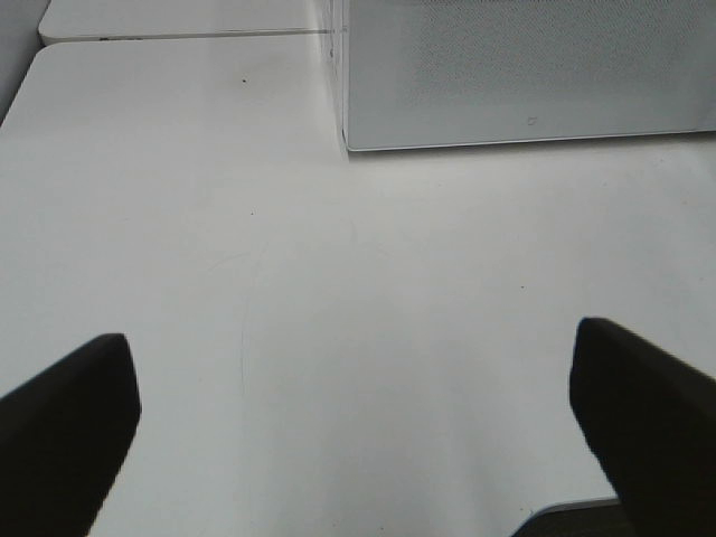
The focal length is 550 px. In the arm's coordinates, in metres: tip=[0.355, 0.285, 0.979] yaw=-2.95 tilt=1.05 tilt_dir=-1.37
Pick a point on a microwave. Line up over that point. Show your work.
Microwave: at (433, 73)
Going straight down, the gripper lands: below the image
Error right in the image ≈ 0.070 m
Error up in the image ≈ 0.379 m
Image right, in the arm's axes = (cos(yaw), sin(yaw)) = (cos(-2.95), sin(-2.95)) = (-0.982, -0.190)
Image up, in the arm's axes = (-sin(yaw), cos(yaw)) = (0.190, -0.982)
Move = error right · image right + error up · image up = 0.070 · (-0.982, -0.190) + 0.379 · (0.190, -0.982) = (0.003, -0.385) m
Target = tip + move = (0.355, 0.285) + (0.003, -0.385) = (0.358, -0.100) m
Length of the move = √(0.003² + (-0.385)²) = 0.385 m
Lined up already (within 0.02 m)? 0.385 ≥ 0.02, so no
